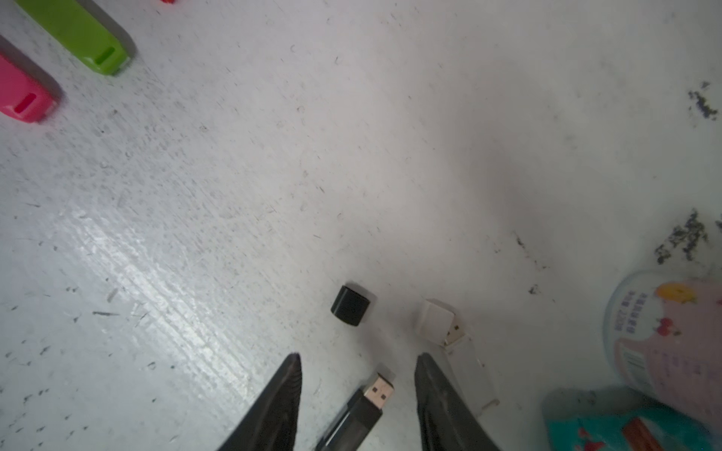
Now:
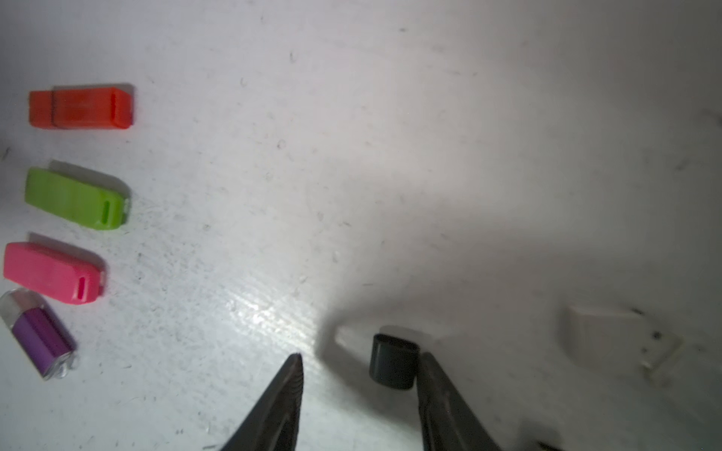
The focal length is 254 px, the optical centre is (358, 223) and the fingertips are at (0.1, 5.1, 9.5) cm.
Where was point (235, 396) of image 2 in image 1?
[159, 275]
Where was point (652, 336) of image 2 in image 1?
[454, 327]
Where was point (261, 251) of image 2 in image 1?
[245, 173]
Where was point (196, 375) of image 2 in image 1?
[122, 243]
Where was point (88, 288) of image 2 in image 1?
[32, 108]
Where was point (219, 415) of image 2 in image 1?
[131, 288]
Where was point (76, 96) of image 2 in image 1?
out of view
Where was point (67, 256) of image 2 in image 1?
[14, 63]
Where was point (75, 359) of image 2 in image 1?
out of view
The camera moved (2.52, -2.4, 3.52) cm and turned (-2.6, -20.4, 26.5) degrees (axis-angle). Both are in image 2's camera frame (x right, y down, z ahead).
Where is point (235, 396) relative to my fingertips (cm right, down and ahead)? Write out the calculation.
In image 1: (159, 275)
Lens distortion: small, but non-square pixels can throw off triangulation
Estimated depth ~ 11.5 cm
Right of the camera ~ -5.6 cm
Down from the camera ~ 7.3 cm
Offset = (right, down, depth) - fingertips = (-5.6, 7.3, 11.5) - (0.1, 5.1, 9.5) = (-5.7, 2.2, 2.0) cm
If I closed now, would that point be between the fingertips? no
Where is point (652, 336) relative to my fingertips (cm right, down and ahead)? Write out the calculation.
In image 1: (454, 327)
Lens distortion: small
Corrected for the turn = (454, 327) rotated by (2.6, 20.4, -26.5) degrees = (622, 249)
Shift in y = 249 - 336 = -87 px
Pixels from centre = 249 - 223 = 26 px
Depth = (focal length * move down - pixels from centre * move ahead) / shift = (254 * (-2.4) - 26 * 3.52) / (-87) = (-609.6 - 91.52) / (-87) = -701.12 / (-87) = 8.1 cm
Right of the camera ~ 9.4 cm
Down from the camera ~ 3.4 cm
Offset = (right, down, depth) - fingertips = (9.4, 3.4, 8.1) - (0.1, 5.1, 9.5) = (9.3, -1.7, -1.4) cm
If I closed now, would that point be between the fingertips? no
